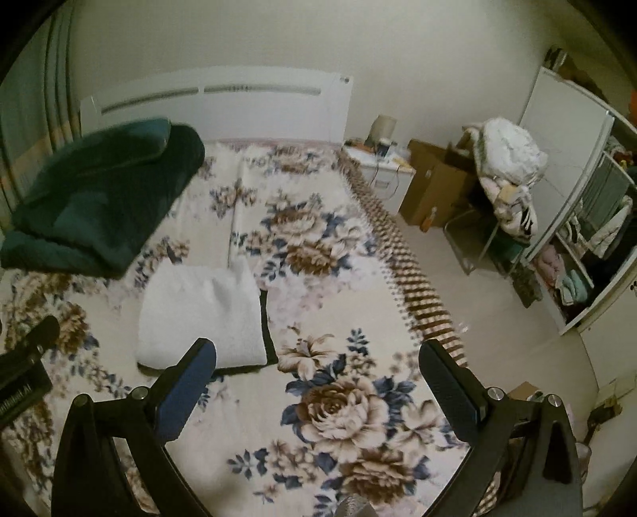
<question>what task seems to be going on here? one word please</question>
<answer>folding</answer>
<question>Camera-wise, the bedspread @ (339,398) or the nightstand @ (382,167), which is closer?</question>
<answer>The bedspread</answer>
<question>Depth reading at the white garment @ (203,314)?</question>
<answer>43.1 cm</answer>
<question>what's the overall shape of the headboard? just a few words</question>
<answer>wide, low rectangle</answer>
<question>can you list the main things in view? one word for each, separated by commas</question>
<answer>bed, headboard, cloth, blanket, curtain, nightstand, box, chair, wardrobe, clothes, gripper</answer>
